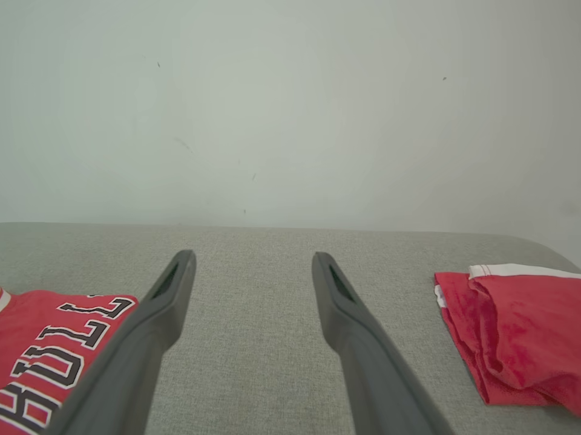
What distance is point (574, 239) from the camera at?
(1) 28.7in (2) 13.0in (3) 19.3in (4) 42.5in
(1) 28.7in
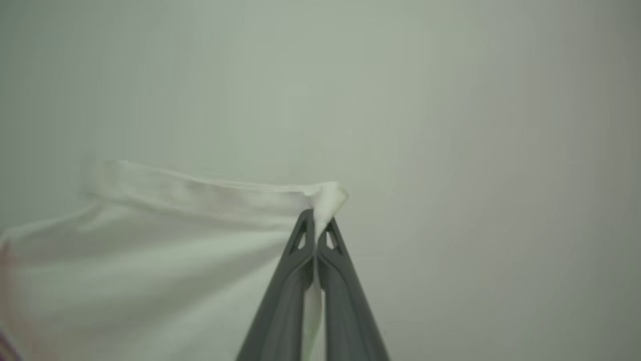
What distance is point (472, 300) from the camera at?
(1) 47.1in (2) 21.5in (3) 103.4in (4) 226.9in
(2) 21.5in
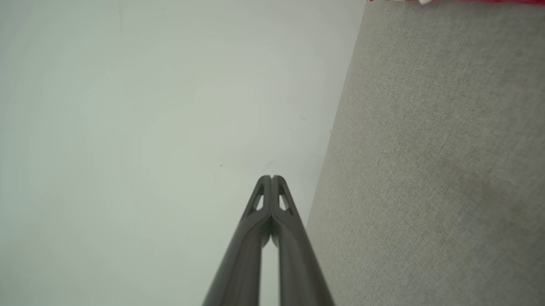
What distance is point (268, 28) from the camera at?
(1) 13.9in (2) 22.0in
(2) 22.0in
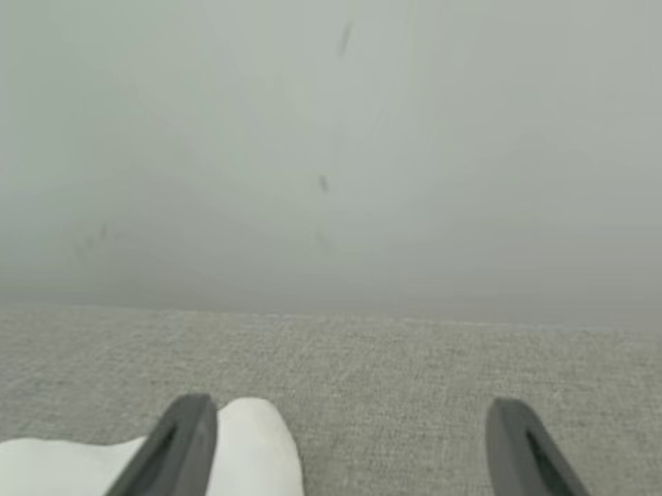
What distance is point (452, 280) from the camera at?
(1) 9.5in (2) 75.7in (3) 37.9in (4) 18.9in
(4) 18.9in
